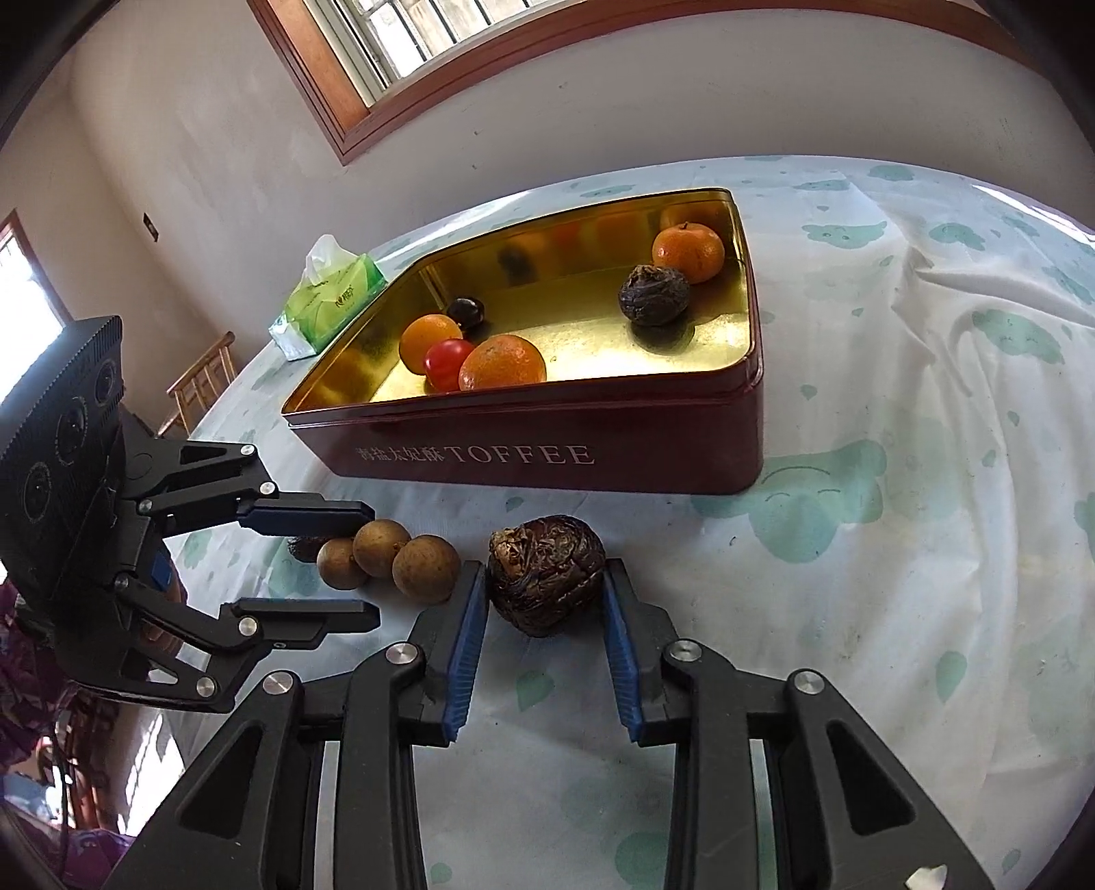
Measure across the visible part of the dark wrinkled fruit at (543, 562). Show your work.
True size: about 2.9 cm
Edge pixels: (531, 521), (562, 623)
Size in pixels = sqrt((562 - 531)^2 + (623 - 521)^2) = 107 px
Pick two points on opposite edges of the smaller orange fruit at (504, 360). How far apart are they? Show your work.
True size: about 3.7 cm
Edge pixels: (463, 364), (542, 357)
Size in pixels = sqrt((542 - 463)^2 + (364 - 357)^2) = 79 px
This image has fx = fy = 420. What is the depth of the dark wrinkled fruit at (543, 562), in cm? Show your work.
Distance from the camera = focal length * true size / size in pixels = 420 * 2.9 / 107 = 11.4 cm
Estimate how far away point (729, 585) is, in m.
0.112
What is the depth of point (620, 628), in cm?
8.8
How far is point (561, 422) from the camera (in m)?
0.129
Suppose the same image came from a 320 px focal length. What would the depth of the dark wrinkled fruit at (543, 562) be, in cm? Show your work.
Distance from the camera = focal length * true size / size in pixels = 320 * 2.9 / 107 = 8.7 cm
